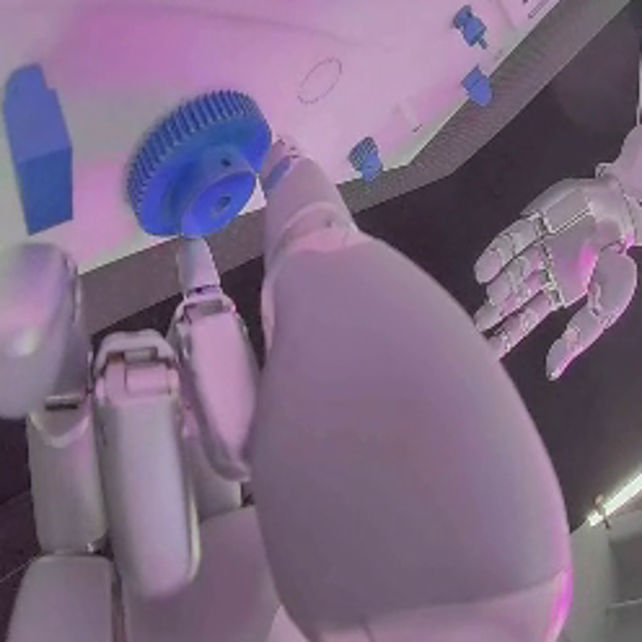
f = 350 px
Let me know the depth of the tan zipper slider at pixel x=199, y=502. I can't see the tan zipper slider here.
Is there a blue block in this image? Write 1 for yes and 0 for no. 1
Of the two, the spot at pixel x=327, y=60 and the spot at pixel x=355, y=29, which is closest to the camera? The spot at pixel x=355, y=29 is closer to the camera.
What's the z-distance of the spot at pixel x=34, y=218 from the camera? The spot at pixel x=34, y=218 sits about 59 mm away.
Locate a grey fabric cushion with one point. I can't spot any grey fabric cushion.
